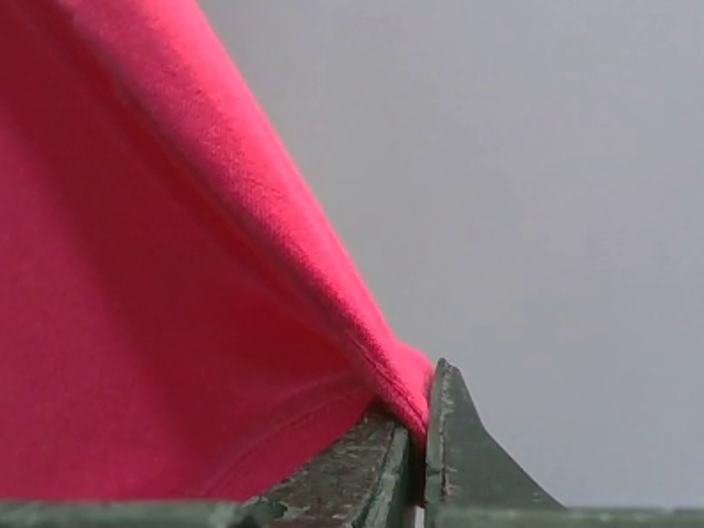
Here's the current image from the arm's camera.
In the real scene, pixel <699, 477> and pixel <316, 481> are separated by 69.9 cm, point to point.
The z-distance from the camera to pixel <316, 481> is 8.6 cm.
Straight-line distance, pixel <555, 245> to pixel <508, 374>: 15.9 cm.
